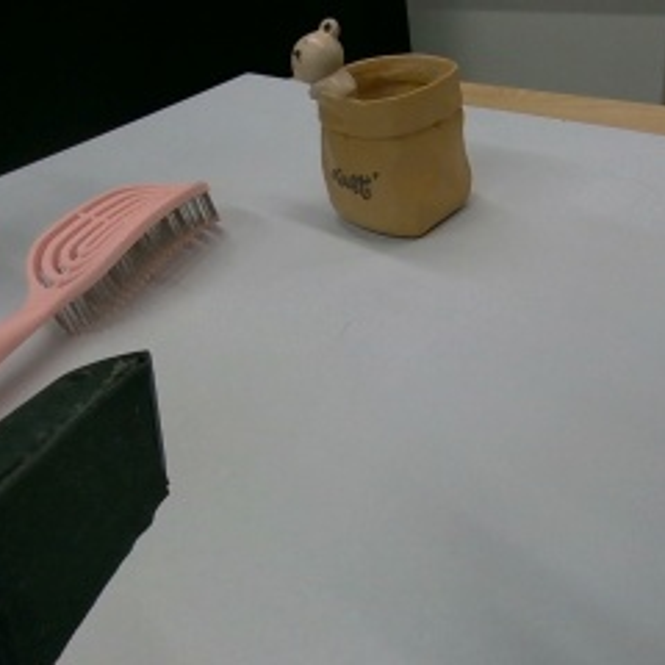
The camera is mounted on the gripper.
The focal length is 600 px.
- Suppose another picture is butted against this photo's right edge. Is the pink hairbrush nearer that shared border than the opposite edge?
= no
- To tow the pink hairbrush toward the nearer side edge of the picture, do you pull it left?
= yes
